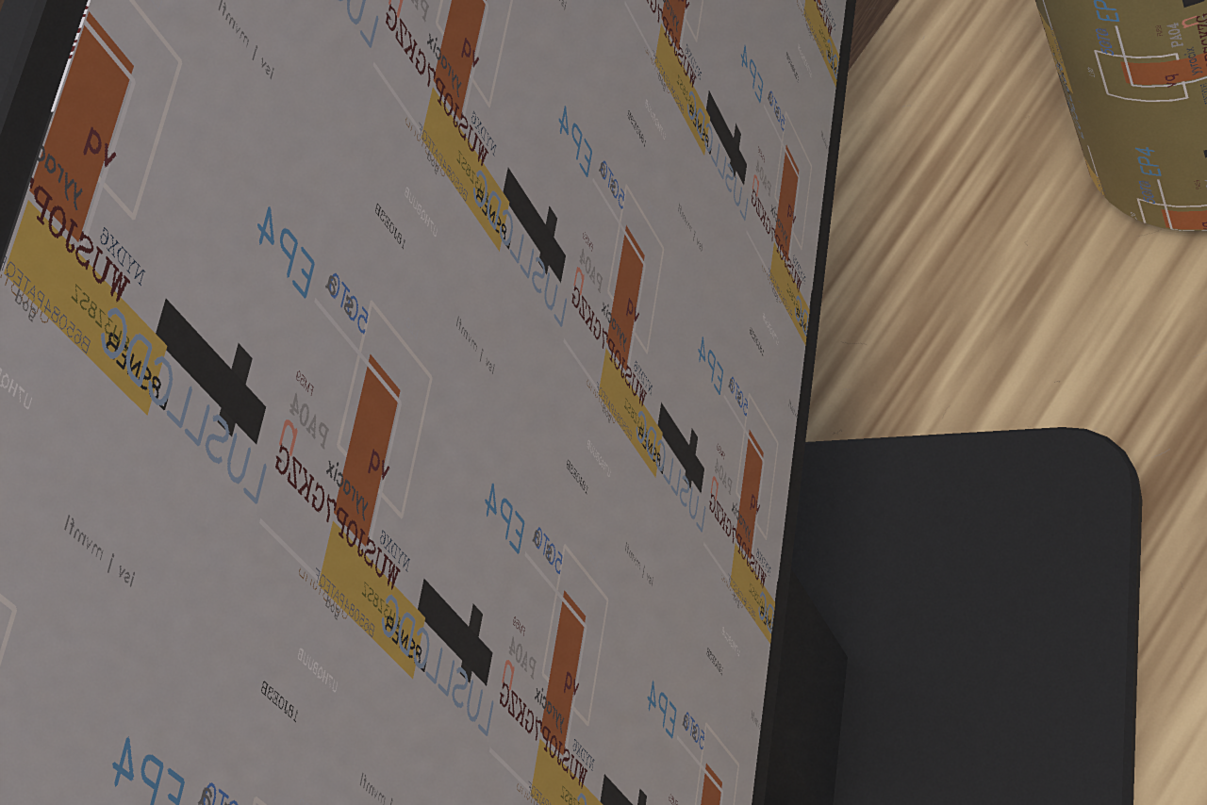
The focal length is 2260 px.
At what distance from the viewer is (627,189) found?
0.541 meters

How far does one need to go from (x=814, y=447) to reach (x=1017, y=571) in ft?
0.290

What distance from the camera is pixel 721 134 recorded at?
1.999ft

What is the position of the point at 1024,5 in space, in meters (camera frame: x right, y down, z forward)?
(0.159, -0.150, 0.852)

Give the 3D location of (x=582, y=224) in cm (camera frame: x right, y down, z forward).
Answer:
(-0.5, -4.0, 51.4)

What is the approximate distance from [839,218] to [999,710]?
214mm

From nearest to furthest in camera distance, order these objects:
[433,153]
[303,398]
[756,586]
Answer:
[303,398]
[433,153]
[756,586]

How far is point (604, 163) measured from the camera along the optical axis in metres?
0.529

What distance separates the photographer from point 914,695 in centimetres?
70.9

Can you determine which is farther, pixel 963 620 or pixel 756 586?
pixel 963 620

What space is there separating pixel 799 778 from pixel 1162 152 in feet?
0.778

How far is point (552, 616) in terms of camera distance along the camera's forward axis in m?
0.484

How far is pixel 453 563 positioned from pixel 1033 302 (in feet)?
1.279

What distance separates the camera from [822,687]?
0.697 meters

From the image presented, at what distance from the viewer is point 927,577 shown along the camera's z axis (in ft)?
2.392

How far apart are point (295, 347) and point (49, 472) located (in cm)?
7.5

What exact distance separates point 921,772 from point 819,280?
15.5 cm

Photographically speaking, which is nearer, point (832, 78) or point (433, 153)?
point (433, 153)

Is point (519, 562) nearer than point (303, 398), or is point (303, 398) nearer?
point (303, 398)

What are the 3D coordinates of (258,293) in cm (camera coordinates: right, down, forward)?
(-5.8, -1.8, 37.9)

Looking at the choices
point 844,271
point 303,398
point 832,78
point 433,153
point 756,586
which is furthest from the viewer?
point 844,271

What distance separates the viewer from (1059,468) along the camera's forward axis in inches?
28.84

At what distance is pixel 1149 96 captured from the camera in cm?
70.9
